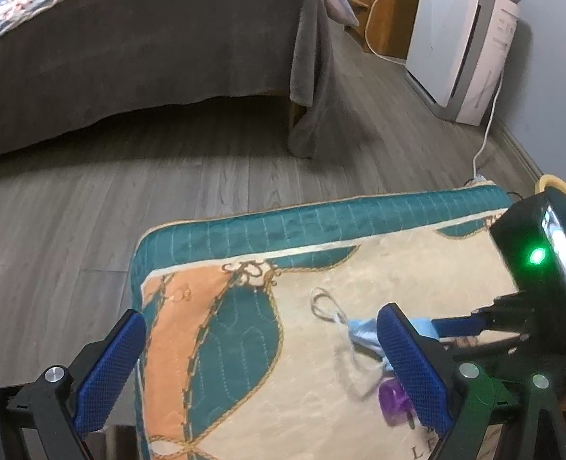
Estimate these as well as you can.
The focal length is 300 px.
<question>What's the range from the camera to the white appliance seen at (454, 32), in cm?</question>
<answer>71.8 cm.</answer>
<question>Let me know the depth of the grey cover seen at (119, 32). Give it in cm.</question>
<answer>48.5 cm.</answer>
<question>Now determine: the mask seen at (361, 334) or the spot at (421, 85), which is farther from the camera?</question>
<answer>The spot at (421, 85).</answer>
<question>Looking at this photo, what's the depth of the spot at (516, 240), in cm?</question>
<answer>11.1 cm.</answer>
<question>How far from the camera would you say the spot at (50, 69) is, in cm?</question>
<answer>50.2 cm.</answer>
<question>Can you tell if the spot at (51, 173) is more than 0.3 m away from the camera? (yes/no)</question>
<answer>Yes.</answer>
